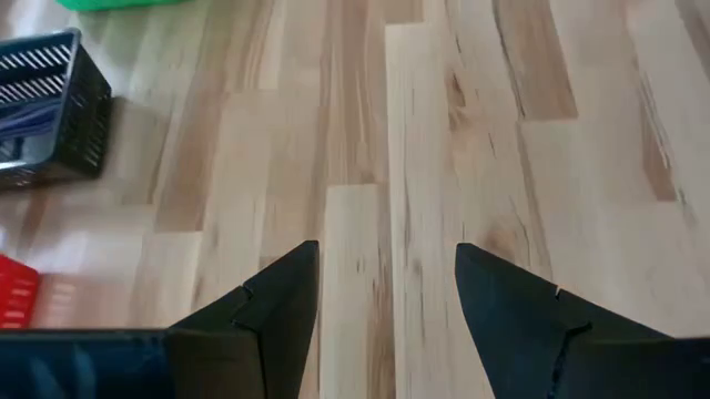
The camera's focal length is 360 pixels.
**Question:** Left/right offset of the red basket located at x=18, y=276 with respect to the end effector?
A: 23.2 cm left
B: 23.2 cm right
**Answer:** A

**Question:** How far are the gripper fingertips from the black basket located at x=52, y=82?
A: 78.8 cm
B: 52.1 cm
C: 34.4 cm
D: 119.3 cm
**Answer:** C

**Question:** in gripper-cam coordinates, is the red basket located at x=18, y=276 an up move or a down move?
A: up
B: down
**Answer:** B

**Question:** How far is the red basket located at x=18, y=276 in front of your fingers, counting only the gripper's forward direction?
A: 10.5 cm
B: 19.5 cm
**Answer:** A

